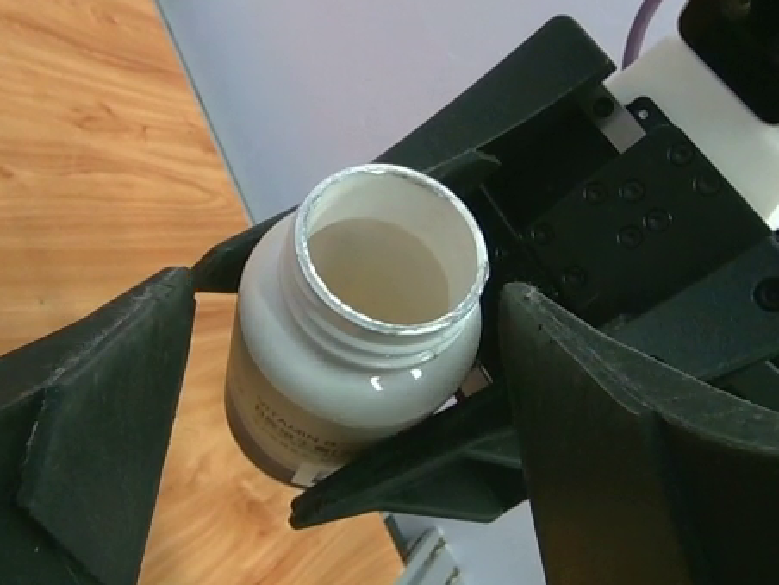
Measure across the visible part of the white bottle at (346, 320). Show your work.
Actual size: about 4.6 cm
Edge pixels: (266, 233), (430, 412)
Apparent size = sqrt((430 - 266)^2 + (412 - 233)^2) = 243 px
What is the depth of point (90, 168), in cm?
49.4
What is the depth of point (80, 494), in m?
0.092
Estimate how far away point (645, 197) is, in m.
0.175
